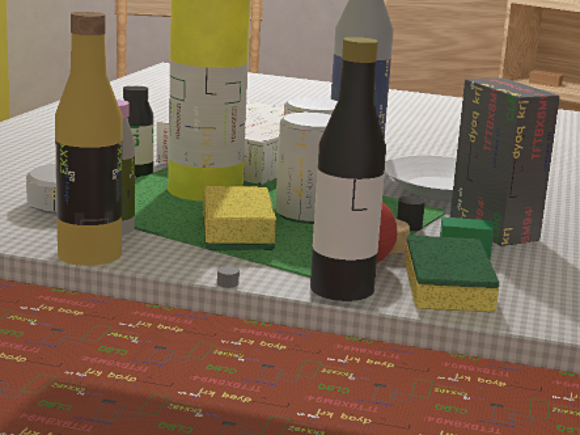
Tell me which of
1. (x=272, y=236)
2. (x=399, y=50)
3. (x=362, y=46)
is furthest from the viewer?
(x=399, y=50)

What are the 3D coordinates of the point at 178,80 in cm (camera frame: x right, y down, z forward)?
(-12.3, -15.2, 109.1)

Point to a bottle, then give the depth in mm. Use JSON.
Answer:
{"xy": [208, 68], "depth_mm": 1074}

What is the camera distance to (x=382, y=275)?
944 millimetres

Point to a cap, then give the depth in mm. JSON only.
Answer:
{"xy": [411, 211], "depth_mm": 1055}

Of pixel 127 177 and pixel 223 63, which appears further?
pixel 223 63

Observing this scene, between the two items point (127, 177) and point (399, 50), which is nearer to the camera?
point (127, 177)

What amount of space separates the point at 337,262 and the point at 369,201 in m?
0.063

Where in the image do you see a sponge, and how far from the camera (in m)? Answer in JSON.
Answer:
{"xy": [451, 274], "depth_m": 0.875}

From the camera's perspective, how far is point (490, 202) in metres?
1.046

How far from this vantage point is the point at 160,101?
1612 millimetres

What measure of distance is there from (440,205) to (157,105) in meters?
0.598

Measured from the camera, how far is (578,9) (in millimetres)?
2173

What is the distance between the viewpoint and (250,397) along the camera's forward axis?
2.121 meters

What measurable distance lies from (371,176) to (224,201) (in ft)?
0.744

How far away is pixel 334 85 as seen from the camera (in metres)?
1.263

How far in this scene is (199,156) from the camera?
110.7cm

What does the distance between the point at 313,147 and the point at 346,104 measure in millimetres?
206

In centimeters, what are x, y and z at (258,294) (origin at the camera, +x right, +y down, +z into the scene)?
(-2.8, 6.9, 88.9)

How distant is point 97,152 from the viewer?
0.900 meters
